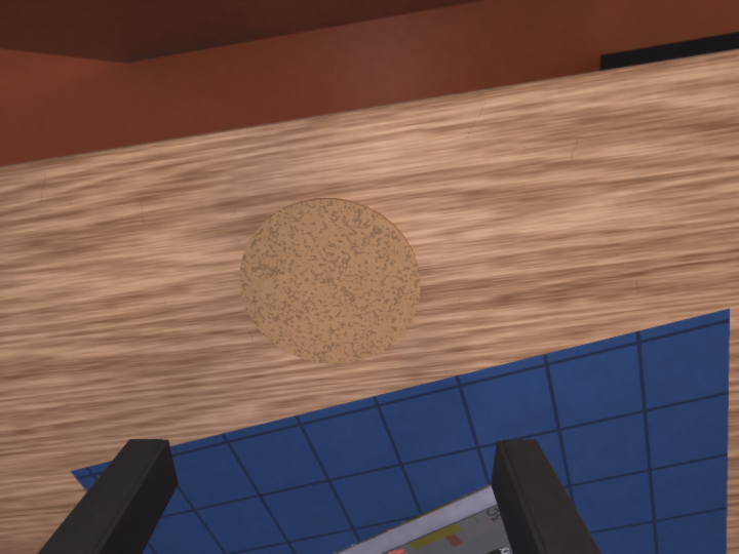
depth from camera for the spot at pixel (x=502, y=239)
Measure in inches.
8 in
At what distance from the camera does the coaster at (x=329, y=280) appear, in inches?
9 in
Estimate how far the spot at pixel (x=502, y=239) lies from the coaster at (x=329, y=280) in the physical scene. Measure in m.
0.09 m
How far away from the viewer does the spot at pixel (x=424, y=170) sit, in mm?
200 mm
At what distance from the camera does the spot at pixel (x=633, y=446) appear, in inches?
10 in
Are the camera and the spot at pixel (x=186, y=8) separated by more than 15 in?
yes
